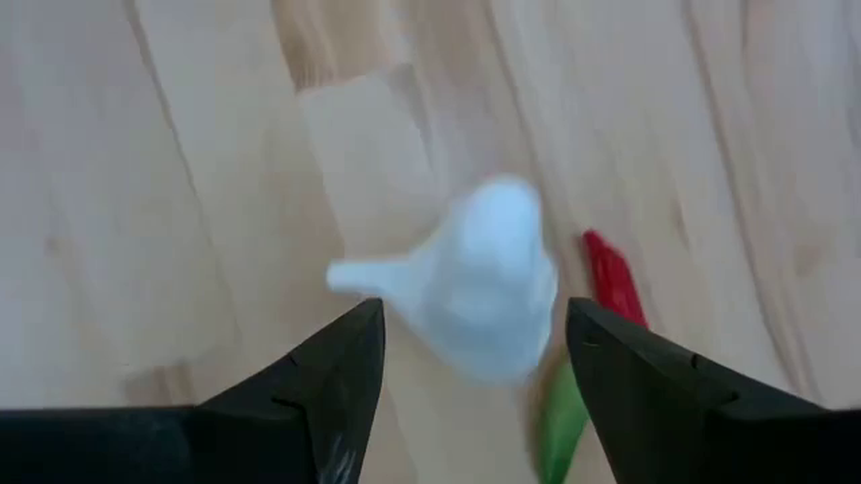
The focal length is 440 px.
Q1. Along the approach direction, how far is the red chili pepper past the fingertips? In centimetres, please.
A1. Looks like 5.0 centimetres.

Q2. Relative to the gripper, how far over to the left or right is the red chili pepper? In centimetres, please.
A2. Probably 5.7 centimetres right.

